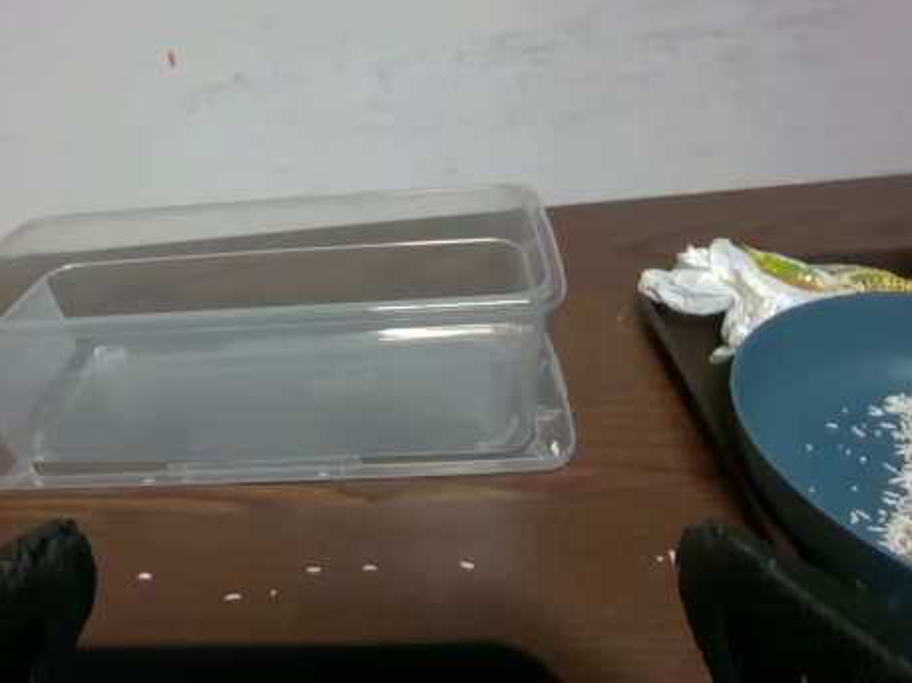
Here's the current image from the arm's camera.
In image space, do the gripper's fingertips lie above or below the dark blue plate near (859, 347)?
Below
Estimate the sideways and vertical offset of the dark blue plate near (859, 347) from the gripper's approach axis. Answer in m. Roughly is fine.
Right: 0.25 m; down: 0.09 m
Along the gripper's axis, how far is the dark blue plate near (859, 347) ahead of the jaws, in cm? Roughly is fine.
23 cm
